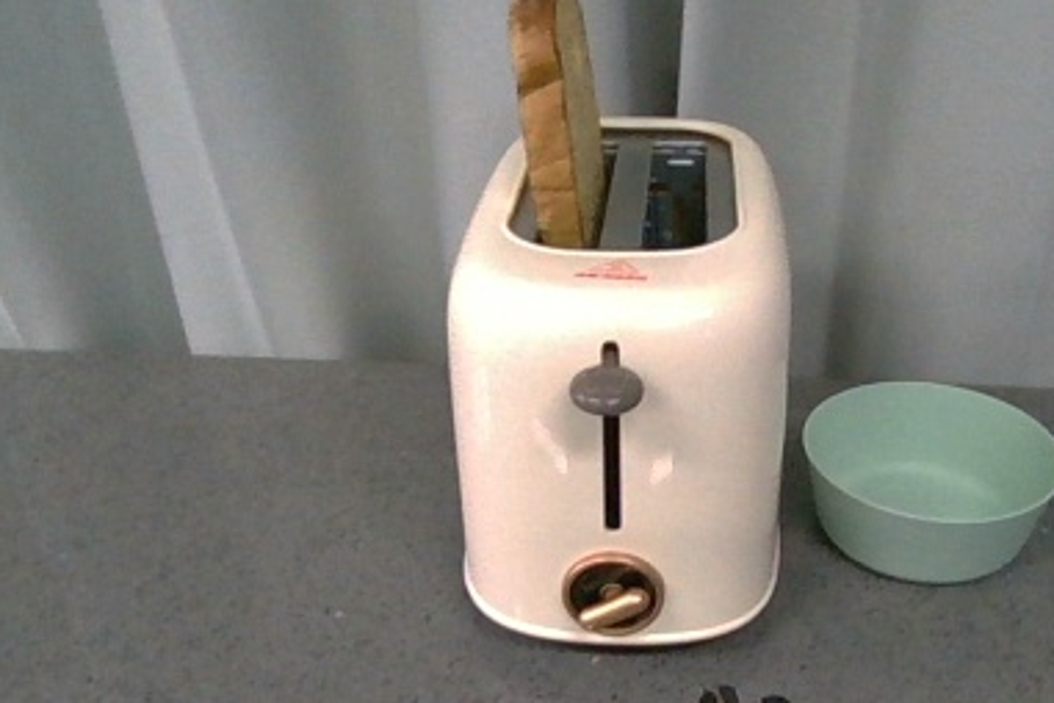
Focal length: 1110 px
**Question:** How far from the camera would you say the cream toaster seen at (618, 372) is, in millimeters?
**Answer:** 361 millimeters.

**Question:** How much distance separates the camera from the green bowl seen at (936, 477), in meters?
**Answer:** Maybe 0.568 meters.

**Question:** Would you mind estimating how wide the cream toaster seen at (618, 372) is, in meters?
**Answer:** Around 0.121 meters across.

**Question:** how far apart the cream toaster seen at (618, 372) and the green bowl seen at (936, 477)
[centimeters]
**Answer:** roughly 26.3 centimeters

